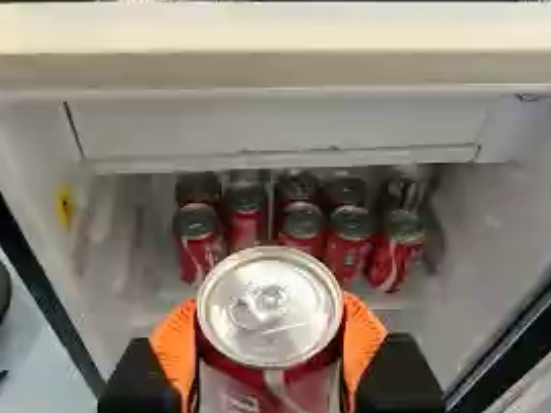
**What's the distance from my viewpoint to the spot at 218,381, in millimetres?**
approximately 190 millimetres

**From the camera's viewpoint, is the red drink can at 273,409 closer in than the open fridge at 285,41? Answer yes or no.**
yes

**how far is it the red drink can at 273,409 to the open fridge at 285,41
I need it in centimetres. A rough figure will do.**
approximately 17 centimetres

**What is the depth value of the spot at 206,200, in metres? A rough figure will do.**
approximately 0.56 metres

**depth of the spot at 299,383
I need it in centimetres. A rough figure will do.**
approximately 18 centimetres

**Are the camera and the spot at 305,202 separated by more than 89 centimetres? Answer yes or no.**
no

